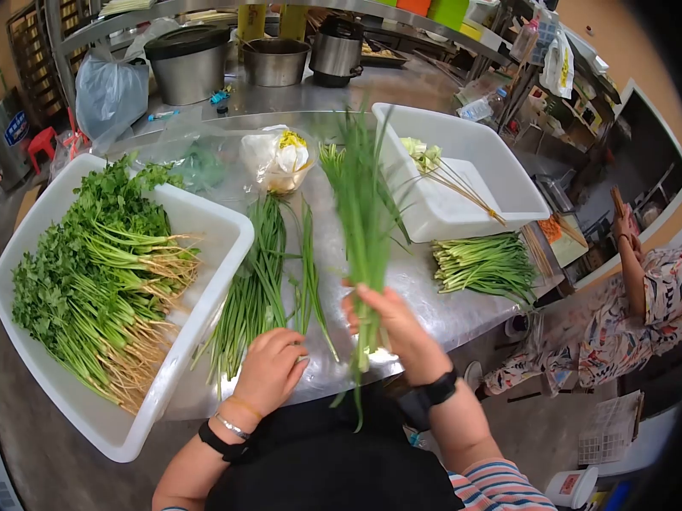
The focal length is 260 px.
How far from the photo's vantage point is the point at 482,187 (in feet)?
2.542

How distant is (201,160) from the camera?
1.622 ft

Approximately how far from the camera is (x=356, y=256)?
1.178 ft

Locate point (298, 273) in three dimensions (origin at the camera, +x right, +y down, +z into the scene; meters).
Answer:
(-0.080, 0.033, 0.486)

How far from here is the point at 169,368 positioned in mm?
223

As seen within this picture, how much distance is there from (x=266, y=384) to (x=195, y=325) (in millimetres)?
124

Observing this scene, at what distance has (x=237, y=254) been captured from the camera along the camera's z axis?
315 mm

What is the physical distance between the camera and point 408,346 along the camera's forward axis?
0.325m

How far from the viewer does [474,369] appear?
1148 millimetres

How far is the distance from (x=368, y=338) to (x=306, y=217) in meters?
0.306

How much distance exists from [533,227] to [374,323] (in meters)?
0.813

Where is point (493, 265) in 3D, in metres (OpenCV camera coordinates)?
(0.379, 0.025, 0.570)

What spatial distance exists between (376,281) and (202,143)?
476 millimetres

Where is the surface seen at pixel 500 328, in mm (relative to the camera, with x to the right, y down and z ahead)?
(989, 440, 1353)

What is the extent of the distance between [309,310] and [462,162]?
74.3 centimetres

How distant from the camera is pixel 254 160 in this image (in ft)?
1.578

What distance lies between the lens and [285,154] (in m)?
0.534

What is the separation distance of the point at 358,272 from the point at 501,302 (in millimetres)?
458
